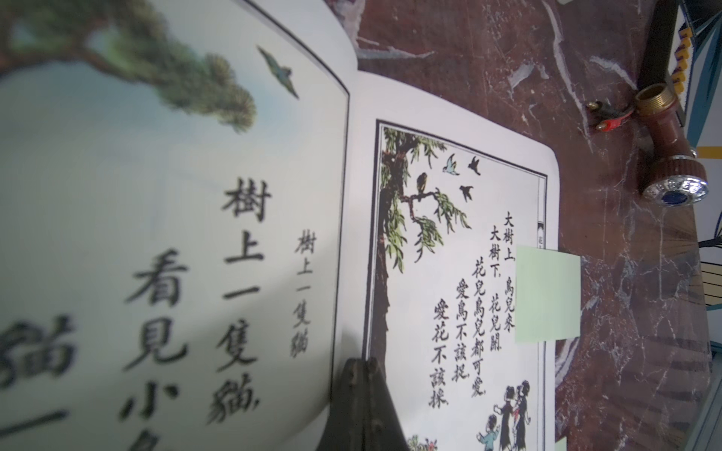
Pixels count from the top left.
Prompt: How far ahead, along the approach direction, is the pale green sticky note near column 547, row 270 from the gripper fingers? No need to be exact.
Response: 3 inches.

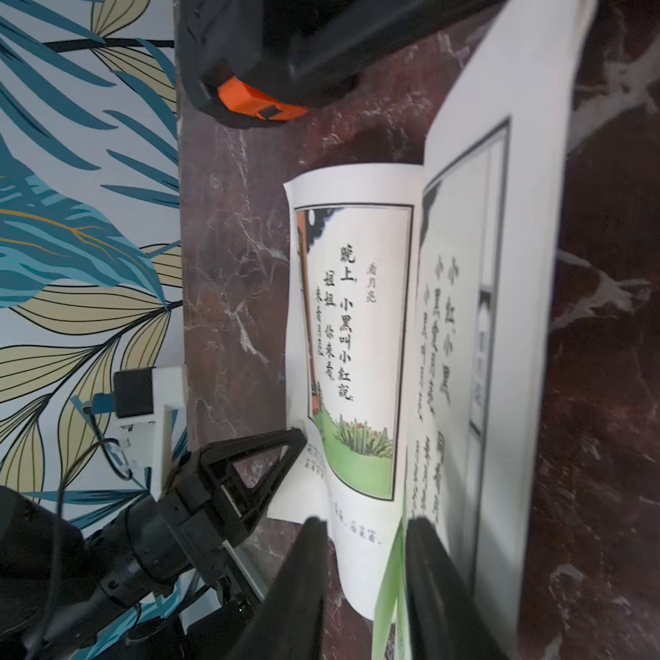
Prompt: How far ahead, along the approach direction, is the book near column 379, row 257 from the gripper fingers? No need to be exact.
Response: 5 inches.

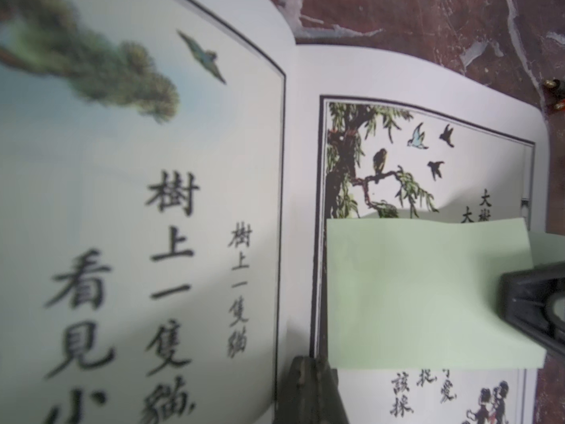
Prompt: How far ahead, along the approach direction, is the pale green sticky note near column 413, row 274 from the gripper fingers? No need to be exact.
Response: 1 inch.

